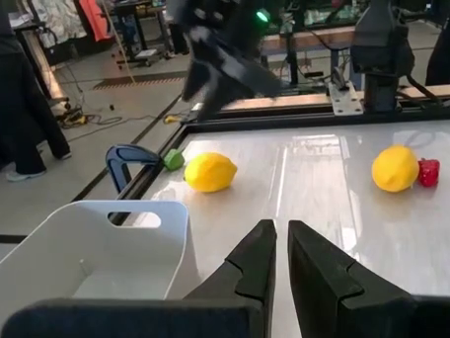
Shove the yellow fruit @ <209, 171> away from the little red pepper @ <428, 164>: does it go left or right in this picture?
left
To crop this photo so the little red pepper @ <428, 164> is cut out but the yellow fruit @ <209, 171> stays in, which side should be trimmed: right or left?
right
